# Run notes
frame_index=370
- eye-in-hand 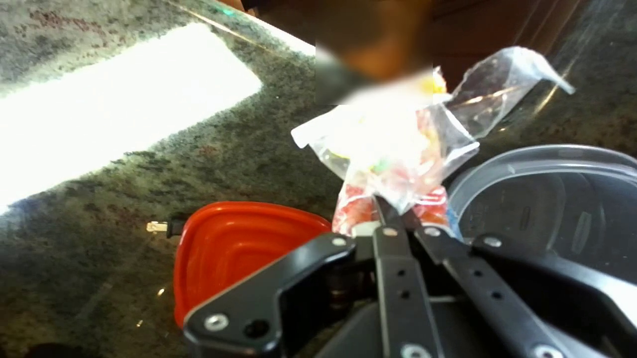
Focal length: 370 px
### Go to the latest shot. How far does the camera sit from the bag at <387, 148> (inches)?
6.0 inches

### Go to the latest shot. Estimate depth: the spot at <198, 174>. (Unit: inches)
13.3 inches

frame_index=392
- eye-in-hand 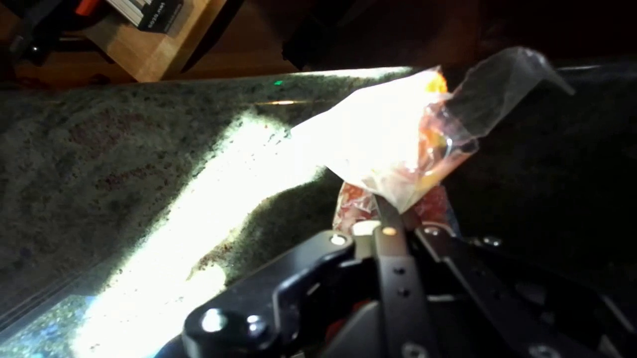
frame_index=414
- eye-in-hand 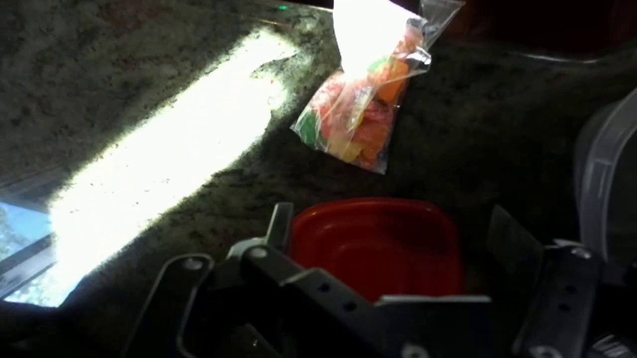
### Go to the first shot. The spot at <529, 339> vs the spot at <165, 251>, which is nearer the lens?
the spot at <529, 339>

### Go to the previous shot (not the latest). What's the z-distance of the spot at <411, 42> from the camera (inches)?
40.0 inches

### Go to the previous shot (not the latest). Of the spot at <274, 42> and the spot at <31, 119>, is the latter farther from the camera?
nope

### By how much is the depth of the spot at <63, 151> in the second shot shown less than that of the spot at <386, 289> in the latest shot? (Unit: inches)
2.2 inches

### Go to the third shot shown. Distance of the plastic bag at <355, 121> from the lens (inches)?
11.0 inches

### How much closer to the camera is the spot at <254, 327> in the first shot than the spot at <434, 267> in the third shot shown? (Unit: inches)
9.2 inches

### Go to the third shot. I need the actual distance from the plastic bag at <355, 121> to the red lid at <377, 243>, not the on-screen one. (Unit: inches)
4.4 inches

